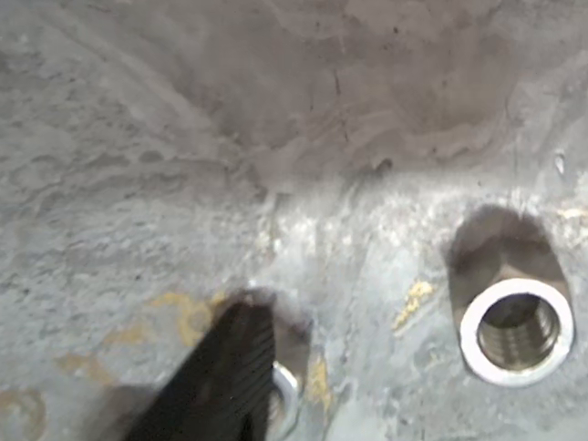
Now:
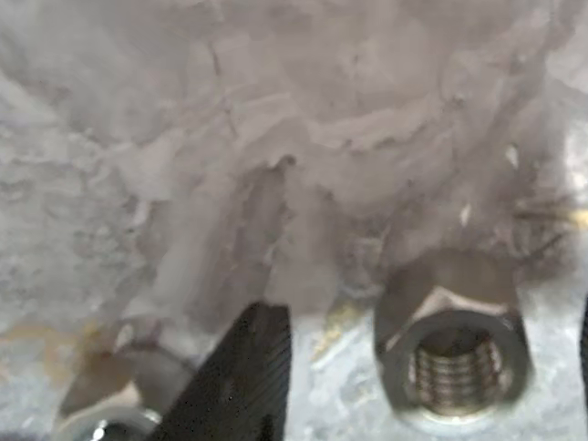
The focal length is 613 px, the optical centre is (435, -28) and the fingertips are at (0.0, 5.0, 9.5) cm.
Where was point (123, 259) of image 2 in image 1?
[251, 240]
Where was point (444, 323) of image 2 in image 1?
[506, 297]
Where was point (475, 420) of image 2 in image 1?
[522, 383]
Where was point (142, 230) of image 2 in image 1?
[268, 216]
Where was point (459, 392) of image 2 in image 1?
[510, 359]
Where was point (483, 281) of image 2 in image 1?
[536, 264]
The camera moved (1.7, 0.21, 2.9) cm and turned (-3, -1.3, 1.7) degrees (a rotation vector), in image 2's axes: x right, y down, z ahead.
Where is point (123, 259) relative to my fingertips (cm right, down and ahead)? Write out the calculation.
In image 1: (251, 240)
Lens distortion: small
With the camera's turn undone = (251, 240) rotated by (3, 1.3, -1.7) degrees = (277, 206)
Disparity in x = 277 − 123 = 154 px
Pixels from centre = 277 − 435 = -158 px
Depth = (focal length × move right − pixels from centre × move ahead) / disparity = (613 × 1.7 − (-158) × 2.9) / 154 = (1042.1 − (-458.2)) / 154 = 1500.3 / 154 = 9.7 cm
Right of the camera ≈ -5.0 cm
Down from the camera ≈ 4.3 cm
Offset = (right, down, depth) − fingertips = (-5.0, 4.3, 9.7) − (0.0, 5.0, 9.5) = (-5.0, -0.7, 0.2) cm
Is that point where the fingertips would close? maybe
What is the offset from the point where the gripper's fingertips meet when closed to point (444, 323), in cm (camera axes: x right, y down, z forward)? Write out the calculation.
In image 1: (506, 297)
Lens distortion: small
With the camera's turn undone = (506, 297) rotated by (3, 1.3, -1.7) degrees = (527, 255)
Disparity in x = 527 − 444 = 83 px
Pixels from centre = 527 − 435 = 92 px
Depth = (focal length × move right − pixels from centre × move ahead) / disparity = (613 × 1.7 − 92 × 2.9) / 83 = (1042.1 − 266.8) / 83 = 775.3 / 83 = 9.3 cm
Right of the camera ≈ 0.1 cm
Down from the camera ≈ 5.0 cm
Offset = (right, down, depth) − fingertips = (0.1, 5.0, 9.3) − (0.0, 5.0, 9.5) = (0.1, 0.0, -0.2) cm
Is that point where the fingertips would close? yes
